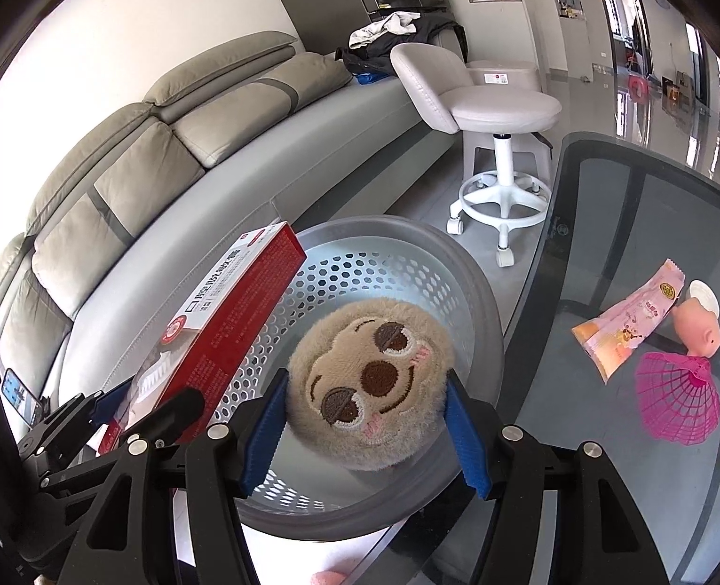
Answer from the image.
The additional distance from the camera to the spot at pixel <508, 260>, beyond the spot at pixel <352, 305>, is 22.3in.
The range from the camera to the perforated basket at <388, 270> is 11.1in.
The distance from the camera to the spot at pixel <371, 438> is 3.8in.
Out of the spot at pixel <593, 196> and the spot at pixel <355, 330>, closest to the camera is the spot at pixel <355, 330>.
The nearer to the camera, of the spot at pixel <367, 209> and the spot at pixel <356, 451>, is the spot at pixel <356, 451>.
